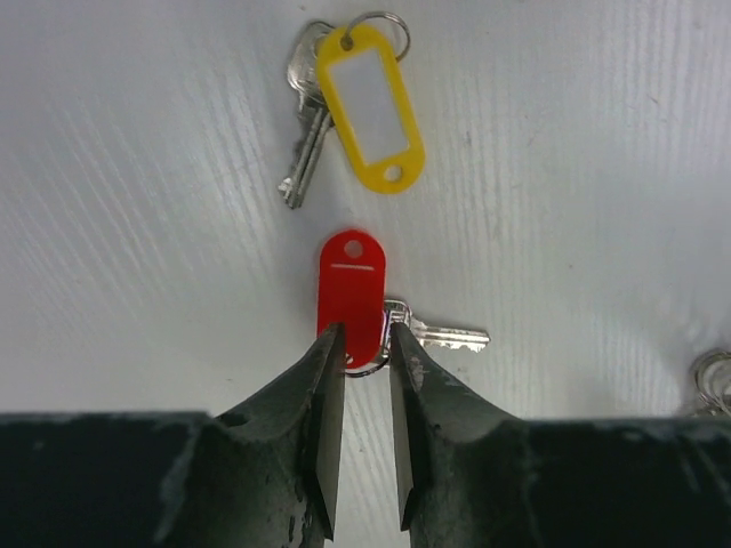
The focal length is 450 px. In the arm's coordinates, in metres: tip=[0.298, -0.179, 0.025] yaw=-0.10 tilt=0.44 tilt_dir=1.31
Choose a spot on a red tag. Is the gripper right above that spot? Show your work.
Red tag: pixel (351, 290)
Where the gripper would land: (365, 327)
Error right in the picture ~ -0.004 m
Error up in the picture ~ 0.015 m
Picture right, in the arm's axes = (cos(yaw), sin(yaw)) = (cos(-0.10), sin(-0.10)) = (0.995, -0.100)
Picture up, in the arm's axes = (-sin(yaw), cos(yaw)) = (0.100, 0.995)
Move = error right * picture right + error up * picture up = -0.004 * (0.995, -0.100) + 0.015 * (0.100, 0.995) = (-0.002, 0.015) m
New position = tip + move = (0.298, -0.179) + (-0.002, 0.015) = (0.296, -0.164) m
Distance to move = sqrt((-0.002)**2 + 0.015**2) = 0.015 m
Lined up (within 0.02 m)? 0.015 < 0.02, so yes
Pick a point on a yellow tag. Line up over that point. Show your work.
Yellow tag: pixel (363, 90)
Where the gripper would land: (365, 327)
Error right in the picture ~ 0.001 m
Error up in the picture ~ 0.074 m
Picture right, in the arm's axes = (cos(yaw), sin(yaw)) = (cos(-0.10), sin(-0.10)) = (0.995, -0.100)
Picture up, in the arm's axes = (-sin(yaw), cos(yaw)) = (0.100, 0.995)
Move = error right * picture right + error up * picture up = 0.001 * (0.995, -0.100) + 0.074 * (0.100, 0.995) = (0.008, 0.074) m
New position = tip + move = (0.298, -0.179) + (0.008, 0.074) = (0.306, -0.105) m
Distance to move = sqrt(0.008**2 + 0.074**2) = 0.074 m
Lined up before the move (within 0.02 m)? 0.074 >= 0.02, so no
